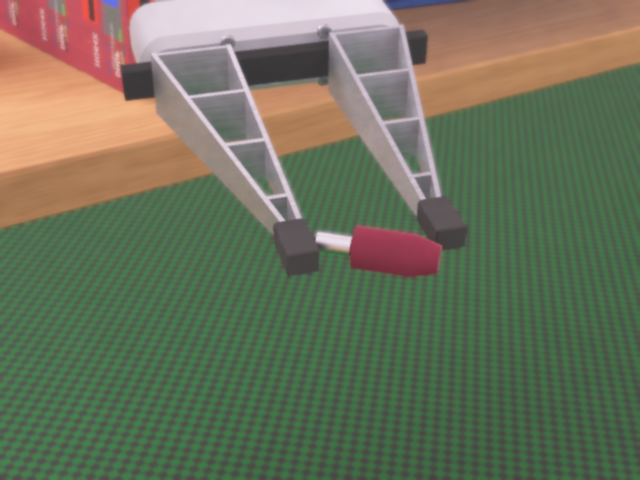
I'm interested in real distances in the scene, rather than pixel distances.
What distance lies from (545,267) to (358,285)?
418 millimetres

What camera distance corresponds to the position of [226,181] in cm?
31.7

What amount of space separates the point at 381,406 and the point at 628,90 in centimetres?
192.6

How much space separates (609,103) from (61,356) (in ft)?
6.53

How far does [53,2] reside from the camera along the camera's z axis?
0.67 metres

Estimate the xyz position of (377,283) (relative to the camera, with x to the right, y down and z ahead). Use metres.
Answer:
(0.120, 0.090, 2.201)

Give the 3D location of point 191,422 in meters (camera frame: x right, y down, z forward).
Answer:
(-0.214, 0.304, 1.763)

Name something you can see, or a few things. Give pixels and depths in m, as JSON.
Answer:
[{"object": "plug", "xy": [384, 251], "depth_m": 0.277}]

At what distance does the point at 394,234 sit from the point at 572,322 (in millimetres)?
1872

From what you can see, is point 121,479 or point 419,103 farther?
point 121,479

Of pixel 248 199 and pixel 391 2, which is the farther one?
pixel 391 2

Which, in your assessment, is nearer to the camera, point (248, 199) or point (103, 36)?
point (248, 199)

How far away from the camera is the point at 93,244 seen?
2324mm

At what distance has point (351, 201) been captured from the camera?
100.73 inches

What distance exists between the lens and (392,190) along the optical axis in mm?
2622

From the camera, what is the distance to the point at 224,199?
255.0cm

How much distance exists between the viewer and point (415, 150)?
1.090 ft

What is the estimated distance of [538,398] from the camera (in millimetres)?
1850
